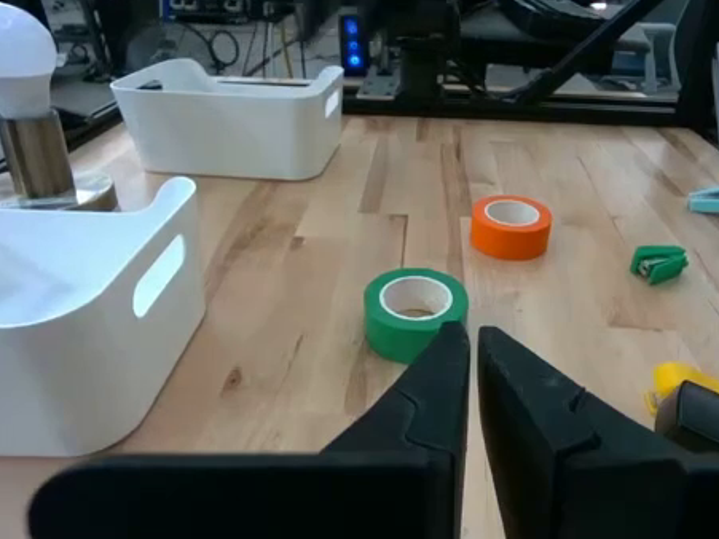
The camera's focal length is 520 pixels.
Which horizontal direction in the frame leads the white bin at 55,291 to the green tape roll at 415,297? right
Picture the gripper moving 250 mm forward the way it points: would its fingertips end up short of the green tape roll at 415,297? no
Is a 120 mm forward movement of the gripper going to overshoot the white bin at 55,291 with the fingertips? no
